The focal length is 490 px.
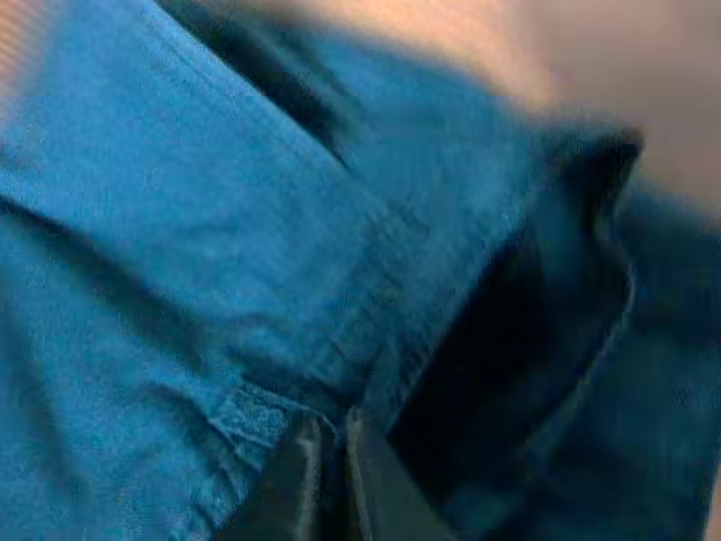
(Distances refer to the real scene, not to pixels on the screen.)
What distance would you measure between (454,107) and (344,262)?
3.28 inches

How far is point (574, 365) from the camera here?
0.195 m

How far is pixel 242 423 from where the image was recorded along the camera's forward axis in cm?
19.2

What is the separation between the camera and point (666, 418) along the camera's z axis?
19.4cm

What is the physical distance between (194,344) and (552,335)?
0.144 meters

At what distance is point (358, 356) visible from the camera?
0.640 ft

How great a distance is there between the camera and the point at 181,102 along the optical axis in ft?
0.695

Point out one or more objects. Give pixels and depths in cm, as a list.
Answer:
- navy shorts (153, 301): 20.2 cm

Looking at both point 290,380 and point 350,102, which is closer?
point 290,380

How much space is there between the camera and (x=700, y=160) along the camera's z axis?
0.211 m

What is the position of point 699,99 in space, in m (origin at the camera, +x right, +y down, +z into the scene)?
(0.144, -0.073, 0.215)

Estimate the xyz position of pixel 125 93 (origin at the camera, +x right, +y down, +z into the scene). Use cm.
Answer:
(-10.7, -8.0, 21.4)

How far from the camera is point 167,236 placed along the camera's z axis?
20.5cm

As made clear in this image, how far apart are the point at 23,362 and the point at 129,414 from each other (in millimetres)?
54

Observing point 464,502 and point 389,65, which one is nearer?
point 464,502

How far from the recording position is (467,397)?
193mm

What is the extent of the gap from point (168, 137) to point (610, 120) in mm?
191
